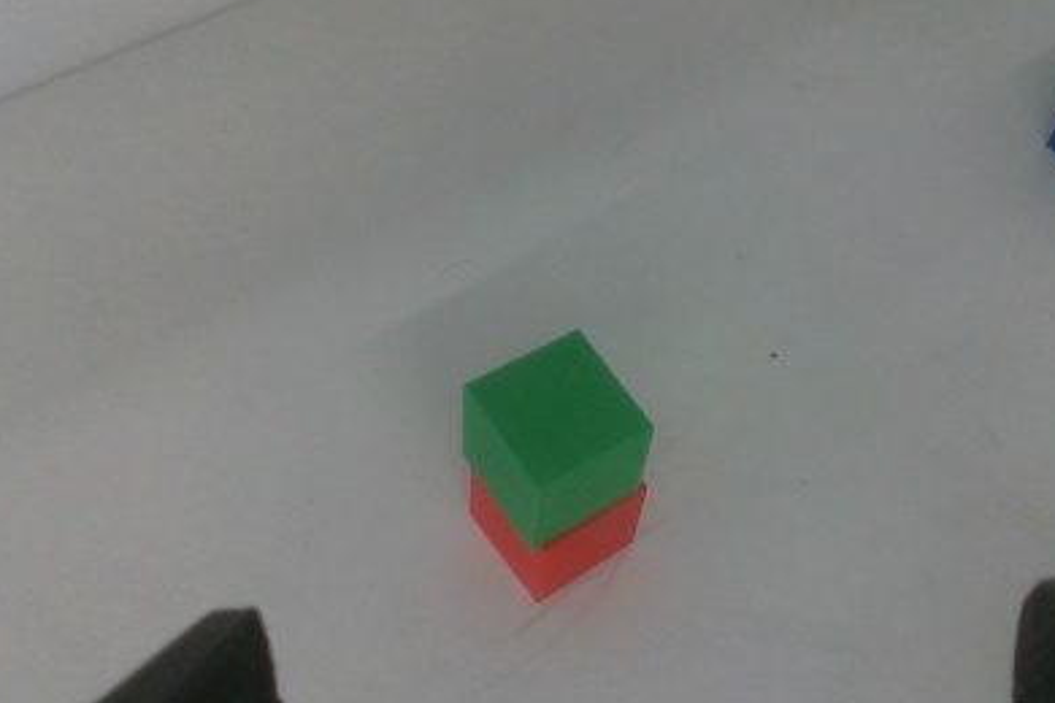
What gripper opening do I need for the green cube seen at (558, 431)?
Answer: 6.2 cm.
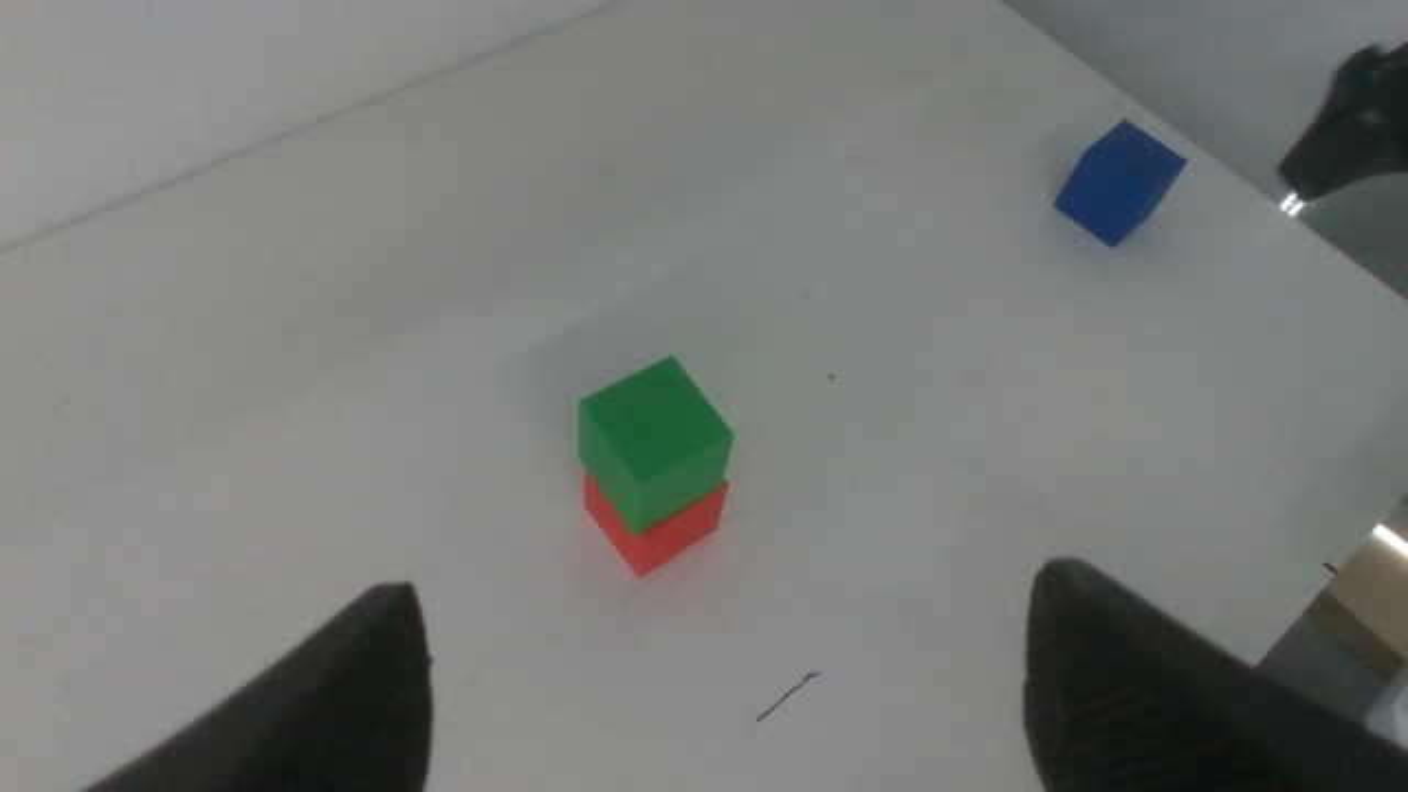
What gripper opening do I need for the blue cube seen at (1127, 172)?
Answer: 5.6 cm.
